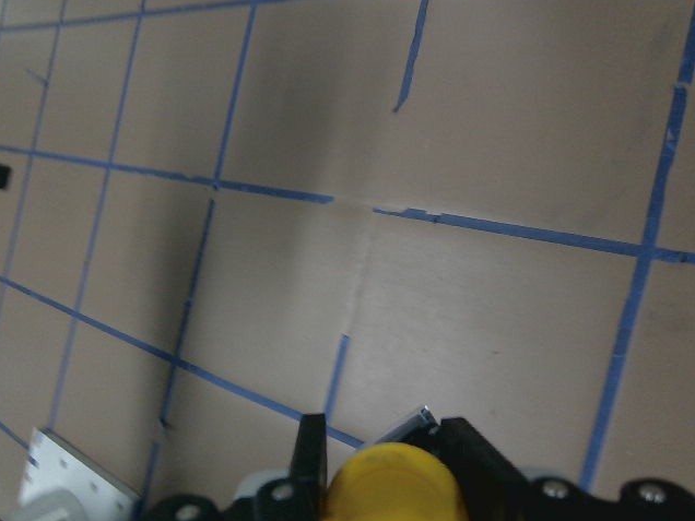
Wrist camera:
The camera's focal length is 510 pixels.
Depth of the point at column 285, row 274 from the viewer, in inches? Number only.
22.9
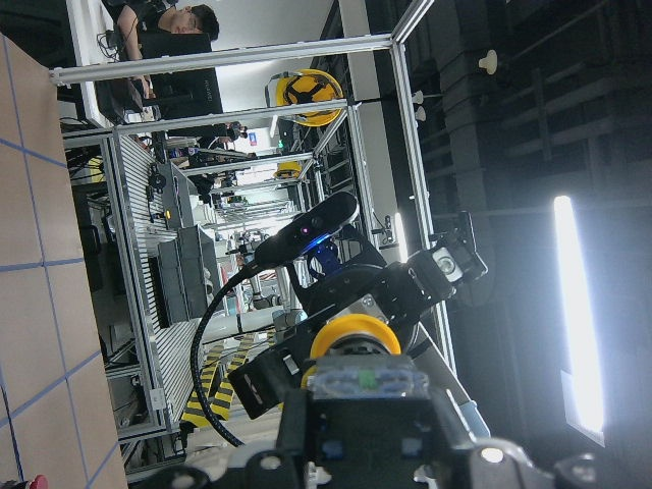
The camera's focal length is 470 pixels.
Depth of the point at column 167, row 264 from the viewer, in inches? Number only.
82.0
